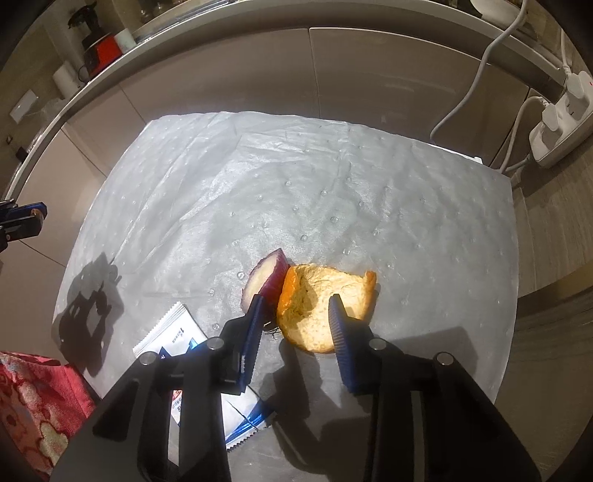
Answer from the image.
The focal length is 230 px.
From the viewpoint of this shot, is the spot at pixel (244, 108) under 100 mm away? Return a boolean.
false
From the viewpoint of this shot, is the spot at pixel (296, 185) under 400 mm away? Return a boolean.
true
From the viewpoint of this shot, is the spot at pixel (239, 93) under 200 mm away? Return a boolean.
false
From the viewpoint of this shot, is the spot at pixel (135, 162) under 160 mm away? Return a boolean.
false
From the viewpoint of this shot, is the spot at pixel (135, 339) under 350 mm away? Return a boolean.
true
From the viewpoint of this shot, is the spot at pixel (459, 131) under 400 mm away? Return a boolean.
true
